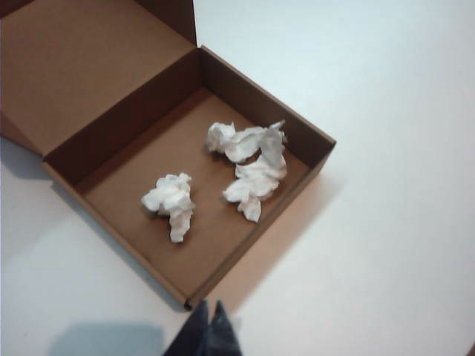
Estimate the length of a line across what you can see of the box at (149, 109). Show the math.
Physical span ≈ 20.2 cm
Edges: (70, 193), (206, 49)
Apparent span = √((206 − 70)² + (193 − 49)²) = 198 px
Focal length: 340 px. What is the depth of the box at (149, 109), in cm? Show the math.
Distance = focal length × physical span ÷ apparent span = 340 × 20.2 ÷ 198 = 34.7 cm
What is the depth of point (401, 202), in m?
0.369
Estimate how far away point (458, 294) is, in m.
0.330
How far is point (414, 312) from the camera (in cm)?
32.1
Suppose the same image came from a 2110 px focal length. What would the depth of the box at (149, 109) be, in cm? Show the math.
Distance = focal length × physical span ÷ apparent span = 2110 × 20.2 ÷ 198 = 215.3 cm
